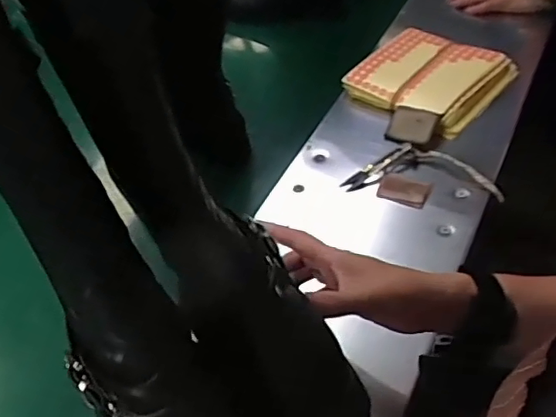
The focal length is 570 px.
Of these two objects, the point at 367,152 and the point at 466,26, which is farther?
the point at 466,26

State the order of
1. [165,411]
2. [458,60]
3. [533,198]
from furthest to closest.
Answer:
[533,198]
[458,60]
[165,411]

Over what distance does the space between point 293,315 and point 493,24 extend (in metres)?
0.831

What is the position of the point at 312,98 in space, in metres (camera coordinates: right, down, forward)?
(0.051, -0.162, 0.843)

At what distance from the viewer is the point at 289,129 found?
2.754 ft

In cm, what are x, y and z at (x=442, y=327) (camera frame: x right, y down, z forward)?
(13.2, 9.6, 45.9)

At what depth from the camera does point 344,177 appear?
0.743m

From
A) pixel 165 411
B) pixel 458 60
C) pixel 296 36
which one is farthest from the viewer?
pixel 296 36

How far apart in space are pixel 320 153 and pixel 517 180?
2.609 ft

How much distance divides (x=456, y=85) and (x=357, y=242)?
307 millimetres

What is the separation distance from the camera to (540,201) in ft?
4.644

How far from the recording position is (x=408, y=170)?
0.721 metres

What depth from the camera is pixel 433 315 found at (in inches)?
17.61

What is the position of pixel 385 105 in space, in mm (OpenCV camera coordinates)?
(152, -146, 809)

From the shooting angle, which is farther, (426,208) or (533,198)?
(533,198)

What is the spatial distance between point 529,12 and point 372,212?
536 millimetres

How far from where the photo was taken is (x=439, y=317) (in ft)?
1.476

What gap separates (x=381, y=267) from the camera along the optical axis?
45.8cm

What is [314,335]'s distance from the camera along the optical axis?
1.130 feet

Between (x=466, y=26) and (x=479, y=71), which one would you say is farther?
(x=466, y=26)

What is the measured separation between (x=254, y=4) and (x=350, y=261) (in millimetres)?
741

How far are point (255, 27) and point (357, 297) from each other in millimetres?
794

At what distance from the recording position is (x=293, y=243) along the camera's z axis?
1.616ft
